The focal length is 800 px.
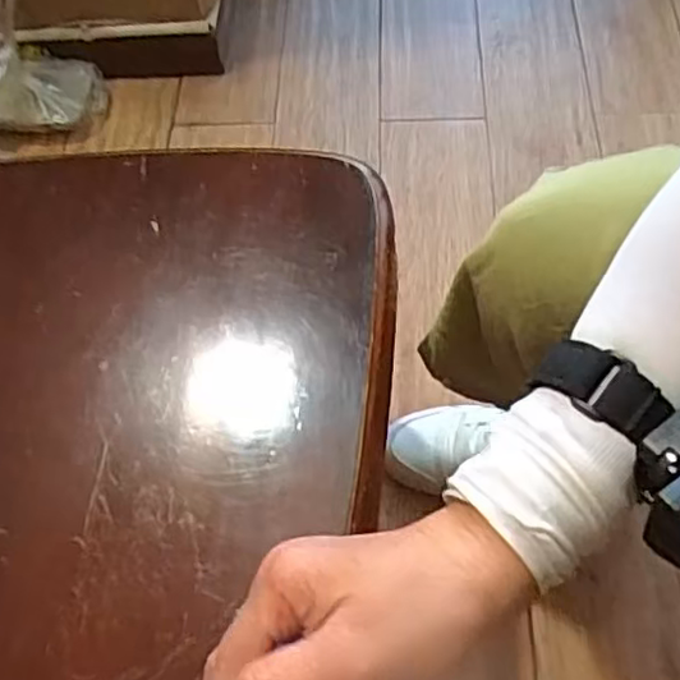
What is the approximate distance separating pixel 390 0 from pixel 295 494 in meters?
0.965

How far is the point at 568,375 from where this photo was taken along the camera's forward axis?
316mm

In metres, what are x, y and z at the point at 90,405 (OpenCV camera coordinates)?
(-0.139, 0.036, 0.452)

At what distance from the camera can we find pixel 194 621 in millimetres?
403

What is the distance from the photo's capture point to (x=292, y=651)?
11.14 inches

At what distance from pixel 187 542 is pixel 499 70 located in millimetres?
905

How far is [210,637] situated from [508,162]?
2.607 ft

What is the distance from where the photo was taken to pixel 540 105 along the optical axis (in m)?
1.084

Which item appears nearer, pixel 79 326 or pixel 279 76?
pixel 79 326

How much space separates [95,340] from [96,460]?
0.073 m

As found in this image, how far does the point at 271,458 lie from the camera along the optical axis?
43.6cm

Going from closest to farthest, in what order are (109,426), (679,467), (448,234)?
(679,467), (109,426), (448,234)

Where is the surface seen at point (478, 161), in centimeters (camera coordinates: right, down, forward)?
(18.5, -23.8, 104.3)

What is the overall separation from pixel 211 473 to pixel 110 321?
0.114 m

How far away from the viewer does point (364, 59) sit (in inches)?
44.37

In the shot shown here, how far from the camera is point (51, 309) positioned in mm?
482

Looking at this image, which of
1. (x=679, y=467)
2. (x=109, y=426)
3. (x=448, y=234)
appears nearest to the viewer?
(x=679, y=467)

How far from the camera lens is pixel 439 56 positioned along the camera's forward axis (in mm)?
1121

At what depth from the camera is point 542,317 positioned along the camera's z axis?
403 millimetres

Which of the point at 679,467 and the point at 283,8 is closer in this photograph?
the point at 679,467

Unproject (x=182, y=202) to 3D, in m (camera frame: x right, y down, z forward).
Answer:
(-0.101, -0.088, 0.507)

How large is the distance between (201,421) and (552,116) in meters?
0.813

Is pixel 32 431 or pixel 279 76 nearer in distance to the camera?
pixel 32 431
